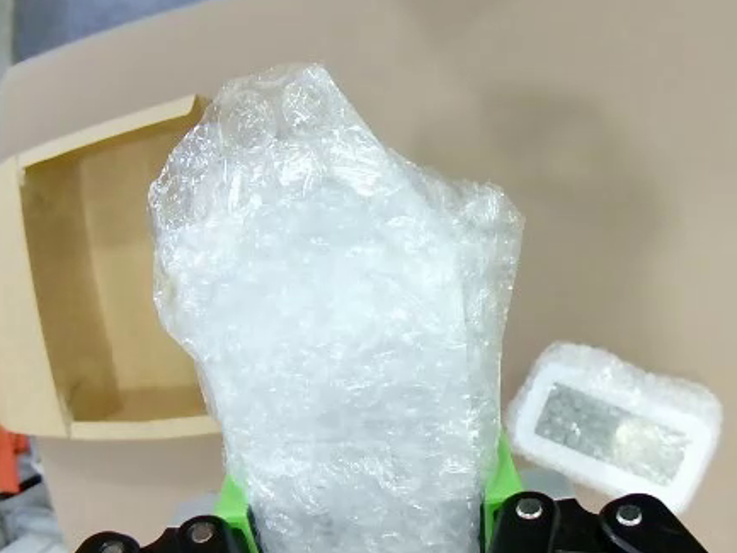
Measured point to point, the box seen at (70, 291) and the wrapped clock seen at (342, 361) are 480 mm apart.
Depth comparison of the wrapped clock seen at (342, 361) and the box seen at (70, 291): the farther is the box.
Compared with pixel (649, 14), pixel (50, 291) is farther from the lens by 64 mm.
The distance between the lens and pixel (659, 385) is 400 mm.
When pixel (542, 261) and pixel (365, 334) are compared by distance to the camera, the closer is pixel (365, 334).
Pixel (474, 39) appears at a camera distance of 452 mm.
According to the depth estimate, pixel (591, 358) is 411 mm from the camera.
